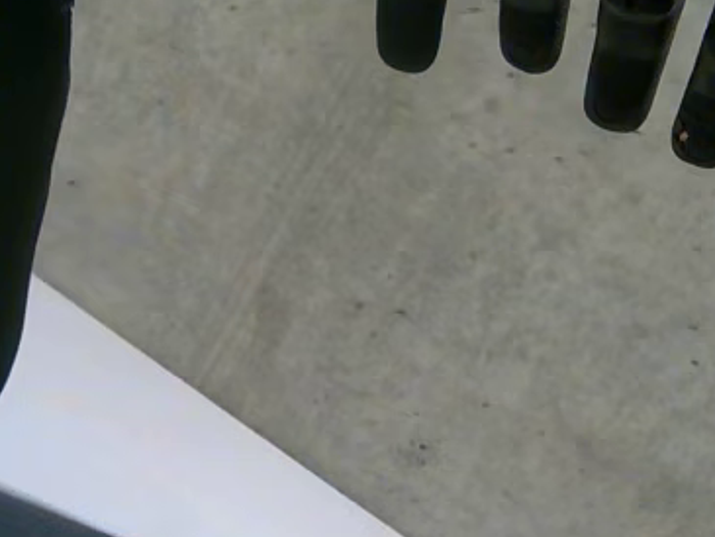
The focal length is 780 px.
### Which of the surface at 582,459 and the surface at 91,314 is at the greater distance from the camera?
surface at 91,314

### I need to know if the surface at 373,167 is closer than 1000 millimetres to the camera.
yes

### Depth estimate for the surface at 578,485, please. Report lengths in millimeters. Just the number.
622

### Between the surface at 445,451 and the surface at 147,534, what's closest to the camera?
surface at 147,534

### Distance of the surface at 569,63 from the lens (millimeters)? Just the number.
621

